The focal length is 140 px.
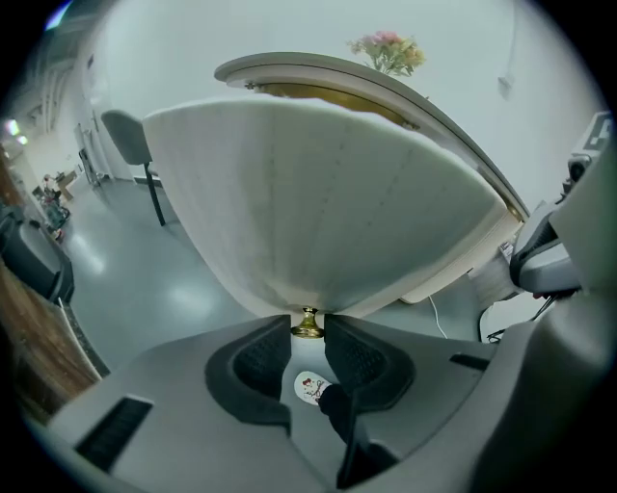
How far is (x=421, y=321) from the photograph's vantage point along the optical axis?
76.4cm

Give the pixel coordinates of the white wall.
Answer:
(241, 29)

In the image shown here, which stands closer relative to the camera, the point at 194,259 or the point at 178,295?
the point at 178,295

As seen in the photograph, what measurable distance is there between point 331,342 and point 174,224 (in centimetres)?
130.4

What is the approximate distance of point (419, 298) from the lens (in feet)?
2.352

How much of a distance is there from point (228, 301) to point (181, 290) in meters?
0.279

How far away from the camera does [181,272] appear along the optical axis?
26.49 inches

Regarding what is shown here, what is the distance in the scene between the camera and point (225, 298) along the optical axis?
64.4 cm

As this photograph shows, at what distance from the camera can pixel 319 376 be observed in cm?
48.8

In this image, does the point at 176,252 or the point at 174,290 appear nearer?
the point at 174,290

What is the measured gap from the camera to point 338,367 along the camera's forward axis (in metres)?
0.078

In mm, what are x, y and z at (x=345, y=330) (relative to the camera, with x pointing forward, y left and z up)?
(76, -22, -51)

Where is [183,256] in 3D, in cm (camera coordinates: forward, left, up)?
(73.4, 75.4, -8.5)

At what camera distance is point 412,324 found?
0.743 m

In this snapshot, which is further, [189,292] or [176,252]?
[176,252]

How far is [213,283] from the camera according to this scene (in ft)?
2.230

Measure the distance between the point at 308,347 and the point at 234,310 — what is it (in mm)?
384

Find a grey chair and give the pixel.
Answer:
(129,143)

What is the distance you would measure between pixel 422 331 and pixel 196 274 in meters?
1.442
